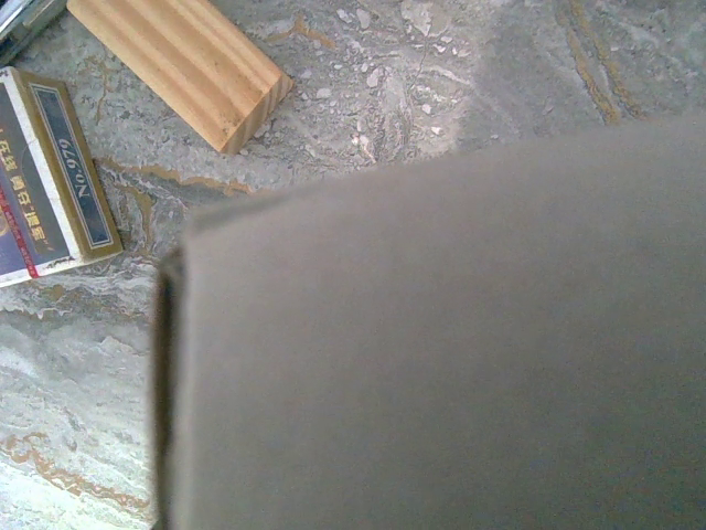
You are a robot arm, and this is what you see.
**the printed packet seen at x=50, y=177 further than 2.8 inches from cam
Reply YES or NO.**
YES

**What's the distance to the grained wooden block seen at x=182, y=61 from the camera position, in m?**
~0.121 meters

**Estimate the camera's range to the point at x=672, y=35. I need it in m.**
~0.119 meters

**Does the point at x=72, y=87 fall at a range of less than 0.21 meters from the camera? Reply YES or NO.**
YES

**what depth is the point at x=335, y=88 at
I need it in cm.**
~13.2 centimeters

